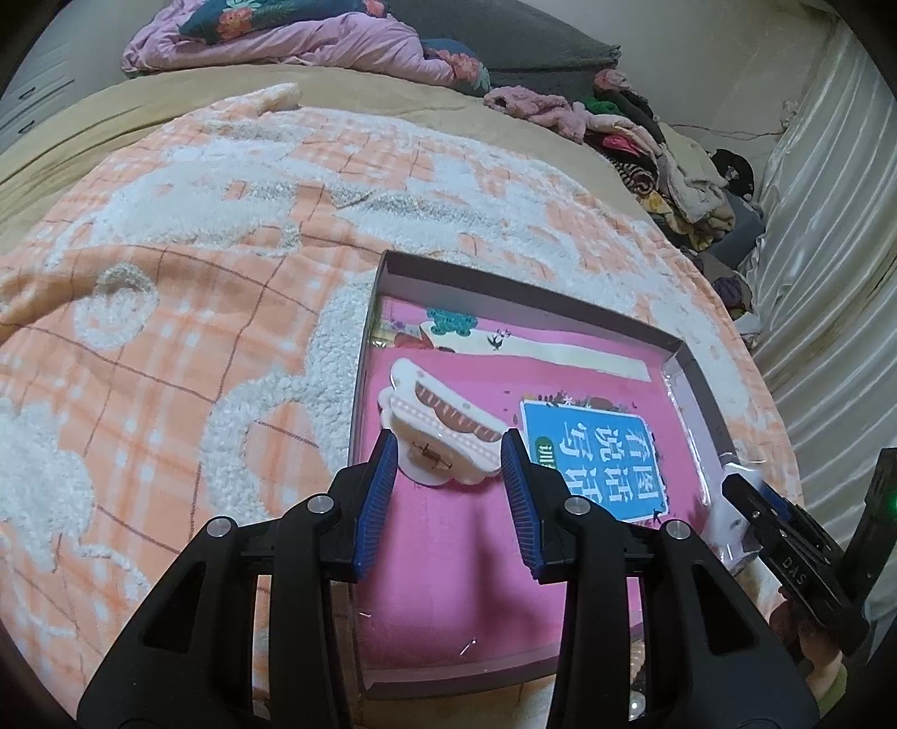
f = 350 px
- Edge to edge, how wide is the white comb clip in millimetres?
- 64mm
